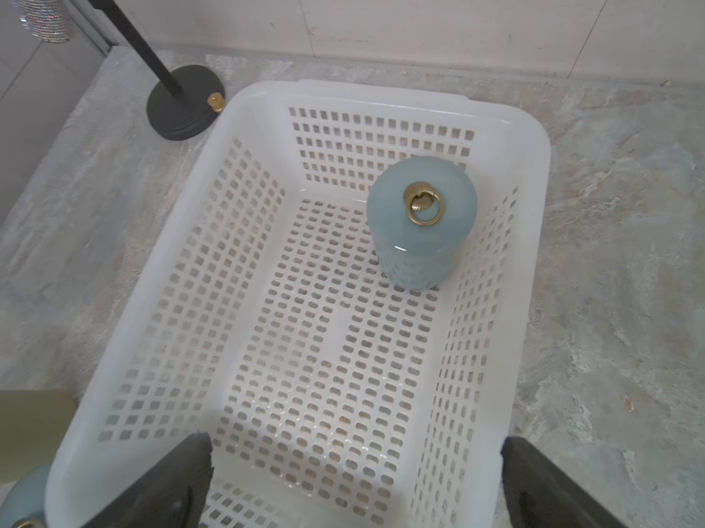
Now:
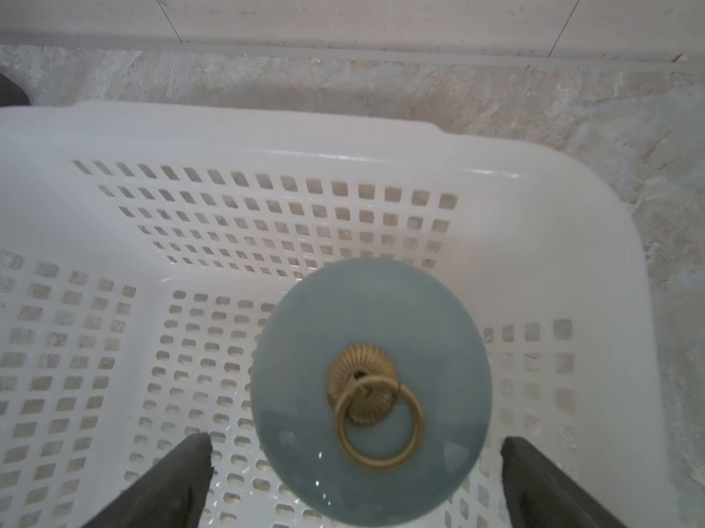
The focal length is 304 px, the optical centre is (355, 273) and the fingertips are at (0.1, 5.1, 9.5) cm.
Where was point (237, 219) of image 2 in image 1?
[358, 147]
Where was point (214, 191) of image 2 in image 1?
[352, 128]
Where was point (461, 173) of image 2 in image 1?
[475, 118]
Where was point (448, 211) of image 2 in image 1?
[469, 141]
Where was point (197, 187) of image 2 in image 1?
[344, 125]
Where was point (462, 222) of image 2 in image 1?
[476, 148]
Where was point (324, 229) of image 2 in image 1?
[403, 154]
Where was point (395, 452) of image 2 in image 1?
[430, 219]
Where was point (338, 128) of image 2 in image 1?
[420, 96]
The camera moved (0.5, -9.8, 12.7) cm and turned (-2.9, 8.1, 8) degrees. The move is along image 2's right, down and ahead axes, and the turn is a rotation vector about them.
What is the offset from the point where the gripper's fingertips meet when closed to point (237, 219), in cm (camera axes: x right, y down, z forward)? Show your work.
Same point in image 1: (358, 147)
Lens distortion: small, but non-square pixels can throw off triangulation
Depth by eye ≈ 15.3 cm
Right of the camera ≈ -5.9 cm
Down from the camera ≈ -2.5 cm
From the fingertips = (right, down, depth) - fingertips = (-5.9, -2.5, 15.3) - (0.1, 5.1, 9.5) = (-6.0, -7.6, 5.8) cm
Would the fingertips close on that exact spot? no
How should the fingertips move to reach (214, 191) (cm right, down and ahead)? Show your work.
Same point in image 1: (352, 128)
Lens distortion: small, but non-square pixels can throw off triangulation
Depth by eye ≈ 13.5 cm
Right of the camera ≈ -6.3 cm
Down from the camera ≈ -3.4 cm
From the fingertips = (right, down, depth) - fingertips = (-6.3, -3.4, 13.5) - (0.1, 5.1, 9.5) = (-6.4, -8.5, 4.0) cm
Would the fingertips close on that exact spot? no
